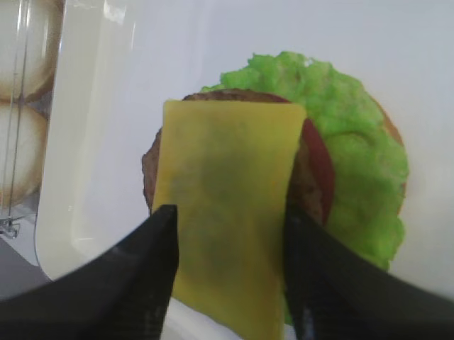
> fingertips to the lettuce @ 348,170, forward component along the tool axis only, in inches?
0.8 in more.
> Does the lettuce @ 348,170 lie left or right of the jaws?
The answer is right.
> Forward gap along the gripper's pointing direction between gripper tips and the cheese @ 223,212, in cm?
Looks like 0.8 cm.
